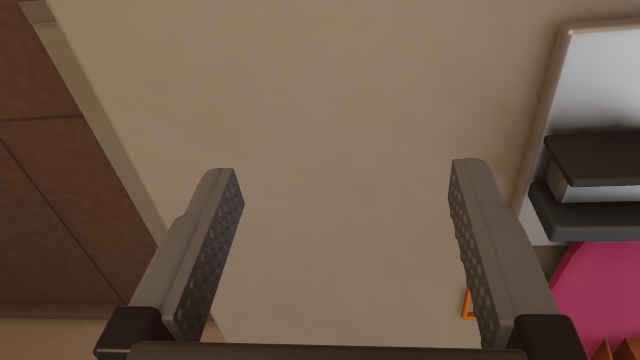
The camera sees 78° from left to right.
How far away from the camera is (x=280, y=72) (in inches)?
14.56

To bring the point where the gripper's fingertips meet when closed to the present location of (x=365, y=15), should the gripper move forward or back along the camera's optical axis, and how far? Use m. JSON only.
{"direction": "forward", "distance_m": 0.200}

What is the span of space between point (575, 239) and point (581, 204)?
0.117ft

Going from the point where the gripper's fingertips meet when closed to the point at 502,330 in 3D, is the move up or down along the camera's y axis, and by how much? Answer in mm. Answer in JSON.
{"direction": "down", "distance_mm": 30}

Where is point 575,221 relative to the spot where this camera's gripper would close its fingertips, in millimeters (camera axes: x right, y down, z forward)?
(224, 37, 226)

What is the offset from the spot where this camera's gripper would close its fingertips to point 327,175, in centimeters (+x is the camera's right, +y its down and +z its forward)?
(0.2, -0.6, 31.6)

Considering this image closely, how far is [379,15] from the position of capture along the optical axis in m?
0.33

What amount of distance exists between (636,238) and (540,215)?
0.255 feet

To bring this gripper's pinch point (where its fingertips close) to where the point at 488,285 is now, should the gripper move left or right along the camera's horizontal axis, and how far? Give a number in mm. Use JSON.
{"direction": "right", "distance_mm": 30}

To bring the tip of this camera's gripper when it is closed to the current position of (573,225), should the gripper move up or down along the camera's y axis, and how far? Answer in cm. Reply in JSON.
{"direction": "down", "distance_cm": 4.0}

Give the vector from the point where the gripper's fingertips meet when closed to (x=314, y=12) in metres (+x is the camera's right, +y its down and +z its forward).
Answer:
(-0.012, -0.142, 0.202)

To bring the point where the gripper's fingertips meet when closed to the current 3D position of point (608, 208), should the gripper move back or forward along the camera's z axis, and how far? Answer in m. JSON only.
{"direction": "forward", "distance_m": 0.233}

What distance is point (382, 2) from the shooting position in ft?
1.06

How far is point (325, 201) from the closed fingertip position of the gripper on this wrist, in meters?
0.34

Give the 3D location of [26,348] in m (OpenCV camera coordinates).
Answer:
(-1.578, 0.906, 2.117)

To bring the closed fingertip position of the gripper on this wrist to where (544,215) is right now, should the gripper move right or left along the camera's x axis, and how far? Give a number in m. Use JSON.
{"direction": "right", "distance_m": 0.206}

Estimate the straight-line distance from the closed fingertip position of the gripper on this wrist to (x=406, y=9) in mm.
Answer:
249

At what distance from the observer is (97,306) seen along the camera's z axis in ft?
7.18

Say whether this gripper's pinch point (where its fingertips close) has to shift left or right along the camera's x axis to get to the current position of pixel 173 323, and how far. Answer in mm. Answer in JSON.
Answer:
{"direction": "left", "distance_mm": 40}
